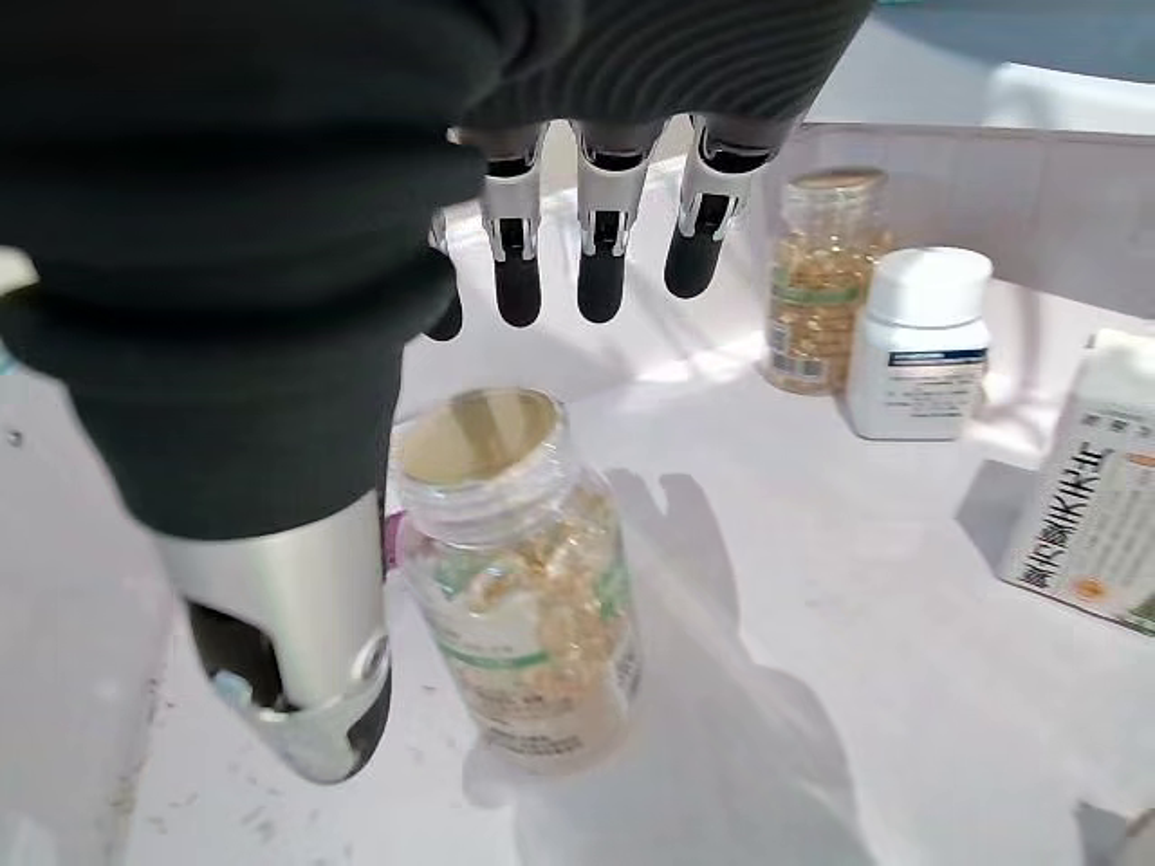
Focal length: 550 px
End to end, the white bottle spans about eight centimetres.
The Euclidean distance from the white bottle to the white carton measures eight centimetres.
Between the white bottle and the white carton, the one more in the foreground is the white carton.
